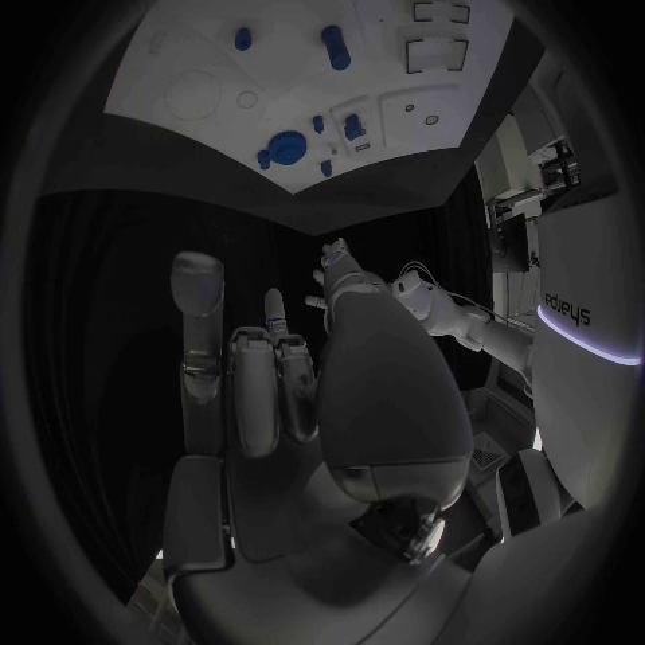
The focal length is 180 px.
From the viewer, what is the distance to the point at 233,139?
0.613 ft

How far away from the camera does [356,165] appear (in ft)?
1.057

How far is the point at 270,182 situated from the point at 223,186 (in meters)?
0.099

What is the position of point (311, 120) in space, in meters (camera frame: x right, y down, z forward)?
(-0.011, -0.226, 0.193)

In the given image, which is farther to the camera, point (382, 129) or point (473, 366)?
point (473, 366)

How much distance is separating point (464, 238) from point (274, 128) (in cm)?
155.3

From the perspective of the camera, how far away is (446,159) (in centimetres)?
28.3

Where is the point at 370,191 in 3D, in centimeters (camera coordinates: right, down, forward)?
(14.6, -29.5, 45.0)

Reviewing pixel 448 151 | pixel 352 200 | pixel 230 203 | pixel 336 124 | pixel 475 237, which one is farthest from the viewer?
pixel 475 237

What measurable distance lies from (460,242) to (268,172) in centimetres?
151.2

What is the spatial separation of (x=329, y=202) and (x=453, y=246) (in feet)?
4.152

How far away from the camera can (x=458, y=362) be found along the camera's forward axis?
1225mm

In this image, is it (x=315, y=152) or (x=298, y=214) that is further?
(x=298, y=214)

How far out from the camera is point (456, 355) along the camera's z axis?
4.039 ft

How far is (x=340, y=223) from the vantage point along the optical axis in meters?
0.698

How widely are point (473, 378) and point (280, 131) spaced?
1.789m

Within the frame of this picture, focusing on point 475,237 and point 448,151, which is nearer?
point 448,151

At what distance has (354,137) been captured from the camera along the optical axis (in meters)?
0.194

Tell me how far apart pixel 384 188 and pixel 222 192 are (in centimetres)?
42.1

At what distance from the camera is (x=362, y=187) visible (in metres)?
0.426

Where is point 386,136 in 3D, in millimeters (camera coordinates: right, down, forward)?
(112, -246, 227)

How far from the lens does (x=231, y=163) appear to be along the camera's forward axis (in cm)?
24.1

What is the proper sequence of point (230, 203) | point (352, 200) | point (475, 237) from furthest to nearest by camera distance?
point (475, 237) > point (352, 200) > point (230, 203)
